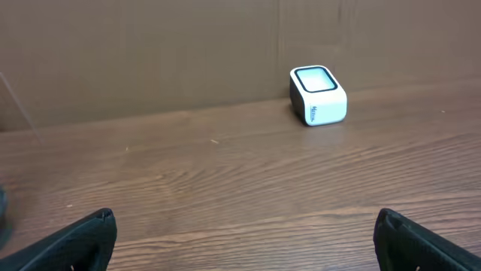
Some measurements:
<question>What's the along-axis gap between the gripper tips and the small white box at (318,95)? (in cm) Reply in plain English.</question>
<answer>Approx. 39.6 cm.</answer>
<question>Left or right: where is the small white box at (318,95) relative to the jaws? Reply in plain English.</question>
<answer>It's right for the small white box at (318,95).</answer>
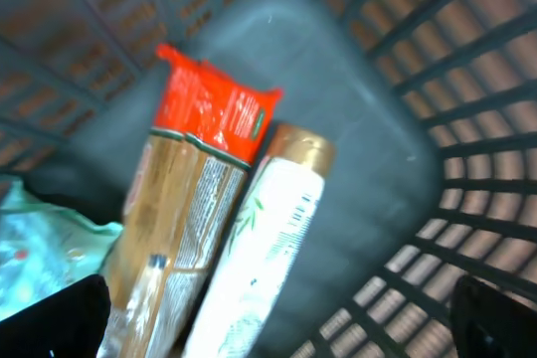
<question>What's the along-axis gap between the gripper tips and the pale teal bag at (24,248)? (in cm) Reply in plain English.</question>
<answer>Approx. 9.6 cm.</answer>
<question>Left or right: where is the pale teal bag at (24,248) relative to the jaws? Reply in plain English.</question>
<answer>It's left for the pale teal bag at (24,248).</answer>
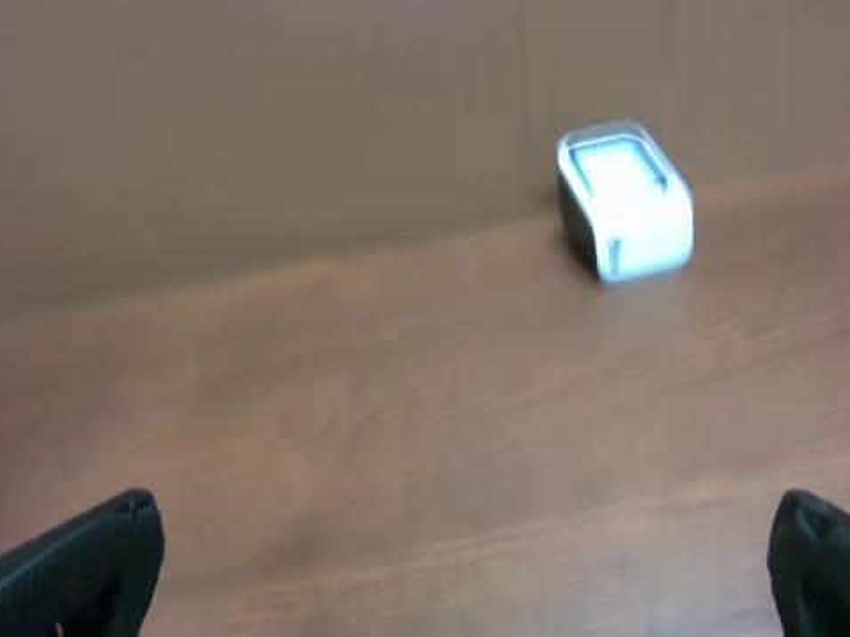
<question>What's the along-axis gap between the gripper tips and the scanner at (627,204)? (in cm) Reply in plain English.</question>
<answer>Approx. 41.4 cm.</answer>
<question>Left or right: where is the scanner at (627,204) relative to the jaws? Reply in plain English.</question>
<answer>It's right for the scanner at (627,204).</answer>
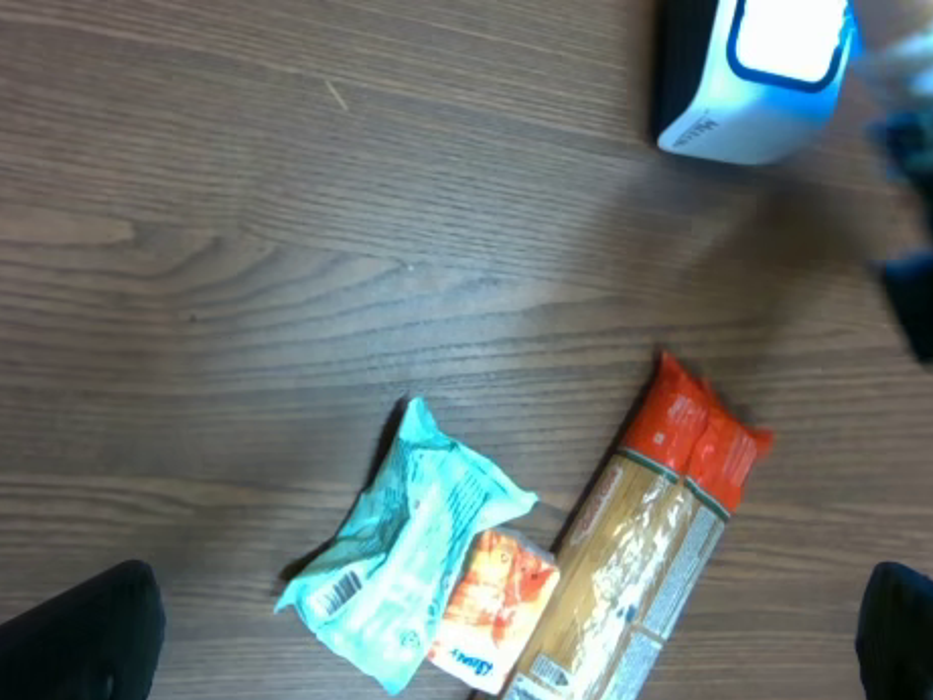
<question>What's the along-axis gap between the gripper tips and the scanner at (755,74)? (in cm) Reply in plain English.</question>
<answer>Approx. 31.2 cm.</answer>
<question>Left or right: where is the scanner at (755,74) relative to the jaws? Reply in plain English.</question>
<answer>It's right for the scanner at (755,74).</answer>
